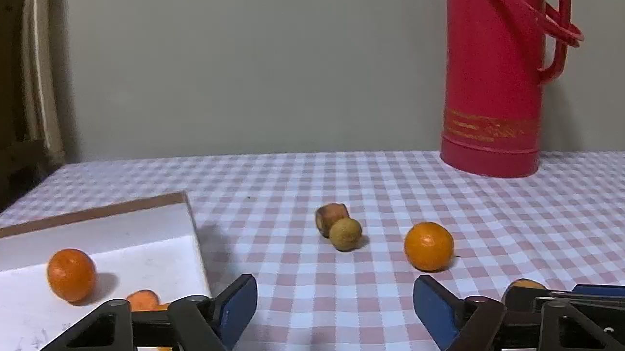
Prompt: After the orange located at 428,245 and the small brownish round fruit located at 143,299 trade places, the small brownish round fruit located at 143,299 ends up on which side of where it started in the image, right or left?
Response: Right.

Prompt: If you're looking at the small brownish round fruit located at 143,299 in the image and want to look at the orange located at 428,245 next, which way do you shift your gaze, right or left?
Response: Right.

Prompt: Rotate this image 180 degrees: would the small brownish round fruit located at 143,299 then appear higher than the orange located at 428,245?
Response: Yes.

